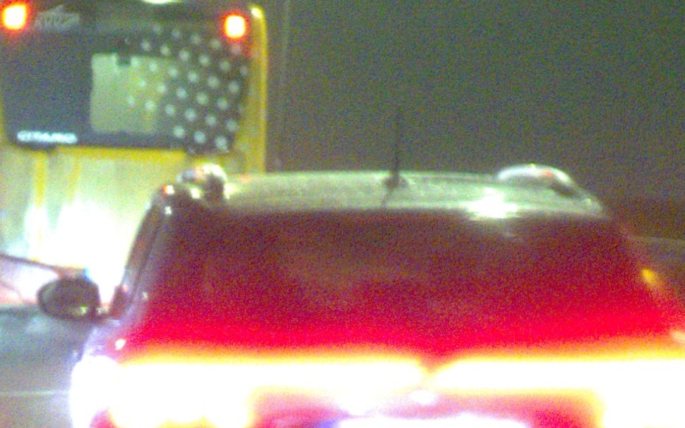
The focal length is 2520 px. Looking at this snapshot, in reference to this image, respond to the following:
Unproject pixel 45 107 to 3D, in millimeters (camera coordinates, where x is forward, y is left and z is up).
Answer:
(20915, 2469, 877)

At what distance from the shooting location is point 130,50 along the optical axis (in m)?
21.0

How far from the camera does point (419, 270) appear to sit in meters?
5.91

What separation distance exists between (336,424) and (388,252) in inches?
16.3

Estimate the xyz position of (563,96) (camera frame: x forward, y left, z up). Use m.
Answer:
(5.90, -0.51, 0.27)

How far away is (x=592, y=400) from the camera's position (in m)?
5.87

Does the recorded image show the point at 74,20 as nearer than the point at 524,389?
No

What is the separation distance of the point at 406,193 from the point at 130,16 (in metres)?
15.4

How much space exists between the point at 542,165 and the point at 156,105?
15285 millimetres

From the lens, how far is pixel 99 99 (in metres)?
21.0

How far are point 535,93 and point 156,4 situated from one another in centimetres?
1542

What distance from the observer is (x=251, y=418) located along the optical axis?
573 cm

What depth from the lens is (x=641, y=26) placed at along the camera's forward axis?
580cm

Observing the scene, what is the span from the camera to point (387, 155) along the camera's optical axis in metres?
5.83

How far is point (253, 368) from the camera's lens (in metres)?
5.70

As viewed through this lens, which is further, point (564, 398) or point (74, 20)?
point (74, 20)

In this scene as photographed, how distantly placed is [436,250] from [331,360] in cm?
36

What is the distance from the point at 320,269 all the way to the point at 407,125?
0.39 metres

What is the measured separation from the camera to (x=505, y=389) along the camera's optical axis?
5816mm

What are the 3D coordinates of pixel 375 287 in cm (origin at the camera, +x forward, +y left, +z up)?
(581, -8, -17)

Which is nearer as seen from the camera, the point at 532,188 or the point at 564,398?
the point at 564,398

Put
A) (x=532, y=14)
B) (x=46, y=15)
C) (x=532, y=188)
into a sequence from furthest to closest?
(x=46, y=15) → (x=532, y=188) → (x=532, y=14)

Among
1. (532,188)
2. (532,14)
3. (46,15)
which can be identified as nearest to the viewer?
(532,14)
